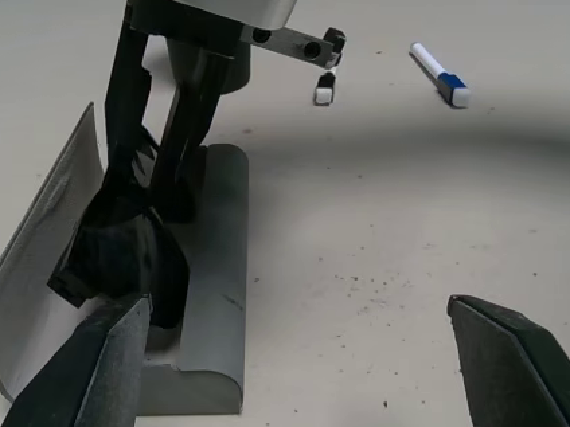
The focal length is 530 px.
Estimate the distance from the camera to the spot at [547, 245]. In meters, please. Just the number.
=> 0.248
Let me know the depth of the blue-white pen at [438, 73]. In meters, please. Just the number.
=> 0.396
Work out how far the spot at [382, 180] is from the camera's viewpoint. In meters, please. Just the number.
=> 0.297
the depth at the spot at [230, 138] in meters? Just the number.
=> 0.345
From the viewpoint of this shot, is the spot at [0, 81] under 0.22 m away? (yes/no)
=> No.
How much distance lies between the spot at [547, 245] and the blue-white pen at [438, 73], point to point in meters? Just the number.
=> 0.188
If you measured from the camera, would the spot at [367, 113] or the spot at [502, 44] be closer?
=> spot at [367, 113]
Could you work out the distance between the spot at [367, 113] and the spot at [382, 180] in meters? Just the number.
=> 0.083
